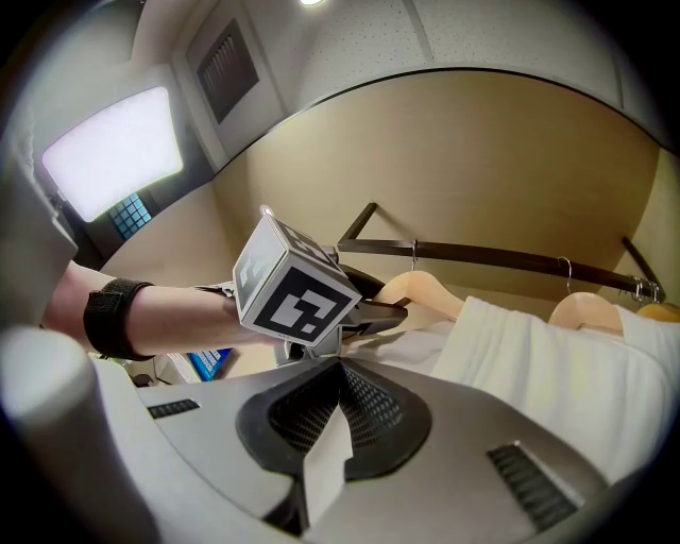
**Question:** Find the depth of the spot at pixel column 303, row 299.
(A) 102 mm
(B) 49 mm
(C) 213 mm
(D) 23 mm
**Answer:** (A)

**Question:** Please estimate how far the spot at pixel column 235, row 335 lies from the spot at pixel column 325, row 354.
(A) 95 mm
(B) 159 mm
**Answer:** (A)

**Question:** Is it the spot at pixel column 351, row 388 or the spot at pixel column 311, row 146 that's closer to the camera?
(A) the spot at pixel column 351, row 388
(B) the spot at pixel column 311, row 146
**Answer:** (A)

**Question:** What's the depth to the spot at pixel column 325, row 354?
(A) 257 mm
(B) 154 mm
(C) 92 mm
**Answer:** (B)

